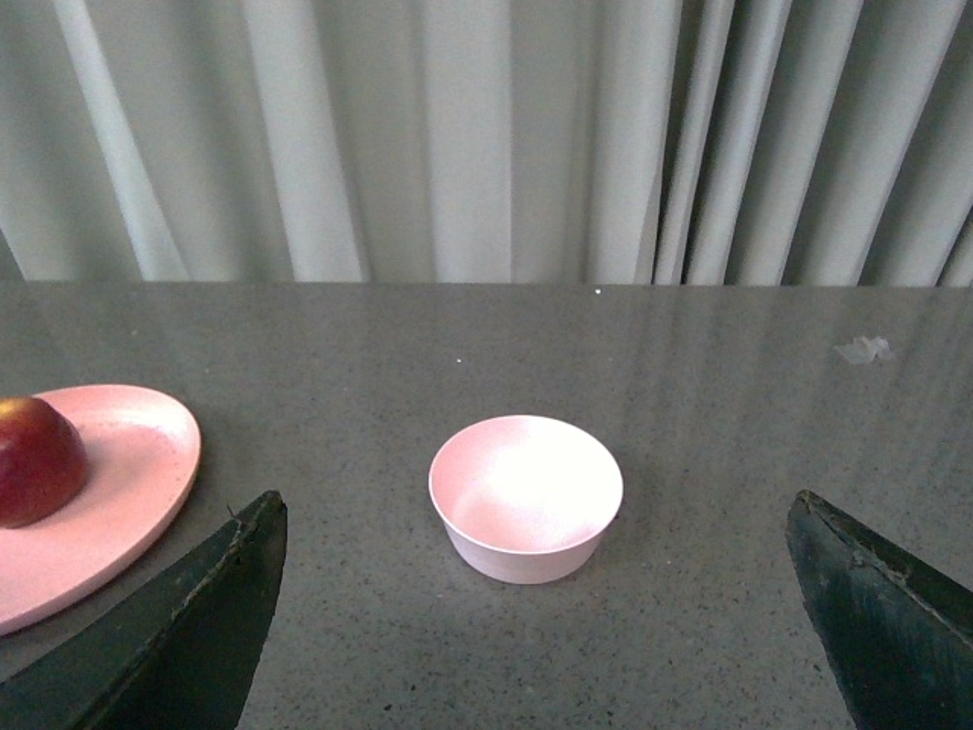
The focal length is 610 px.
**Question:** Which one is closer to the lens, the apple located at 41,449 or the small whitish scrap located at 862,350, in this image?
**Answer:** The apple

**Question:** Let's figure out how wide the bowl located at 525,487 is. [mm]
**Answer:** 120 mm

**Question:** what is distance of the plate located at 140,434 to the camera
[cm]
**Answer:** 47.5 cm

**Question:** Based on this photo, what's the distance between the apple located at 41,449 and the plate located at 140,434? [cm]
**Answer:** 8.8 cm

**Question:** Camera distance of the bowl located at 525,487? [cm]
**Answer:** 43.1 cm

